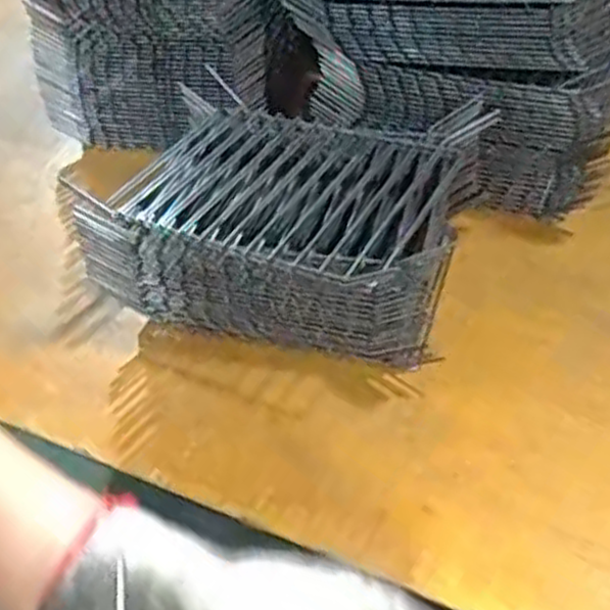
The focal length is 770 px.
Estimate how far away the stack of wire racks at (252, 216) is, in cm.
68.1
